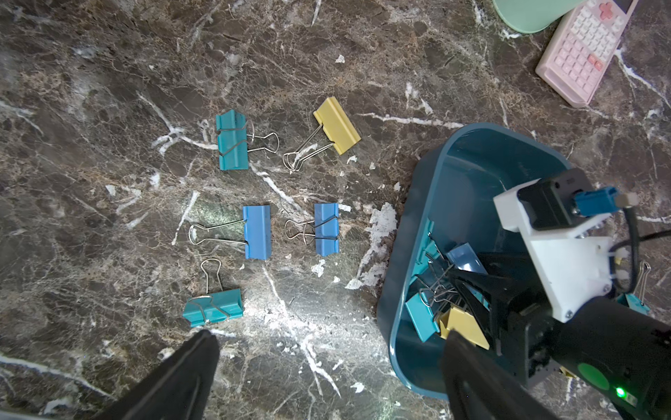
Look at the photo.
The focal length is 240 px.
how far is the mint-green cylindrical cup off the gripper centerline, left or right? Answer in a sentence.
Answer:
The arm's lateral step to align the jaws with the mint-green cylindrical cup is 235 mm right.
Alignment to the yellow binder clip @ (x=334, y=121), two components please: lateral and vertical. Answer in a sentence.
Answer:
In the wrist camera view, aligning the jaws with the yellow binder clip @ (x=334, y=121) takes a move of 7 mm right and 54 mm up.
In the camera on the hand, the mint-green cylindrical cup is how much up or down from the gripper center line? Answer in a sentence.
Answer:
In the wrist view, the vertical jog that puts the tool tip in line with the mint-green cylindrical cup is 153 mm up.
hmm, the blue clip @ (x=210, y=308)... left of my hand or right? Answer in a sentence.
Answer:
With respect to the fingers, the blue clip @ (x=210, y=308) is located on the left.
